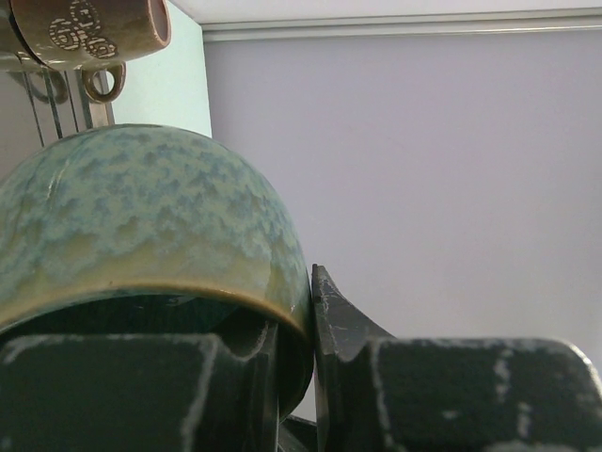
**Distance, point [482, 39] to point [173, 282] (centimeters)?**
81.1 cm.

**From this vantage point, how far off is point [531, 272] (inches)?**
32.4 in.

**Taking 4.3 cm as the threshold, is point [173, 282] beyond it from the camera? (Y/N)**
Y.

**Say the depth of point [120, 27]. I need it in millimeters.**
256 mm.

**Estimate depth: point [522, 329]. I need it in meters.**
0.863 m.

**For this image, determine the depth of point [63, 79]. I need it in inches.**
11.6 in.

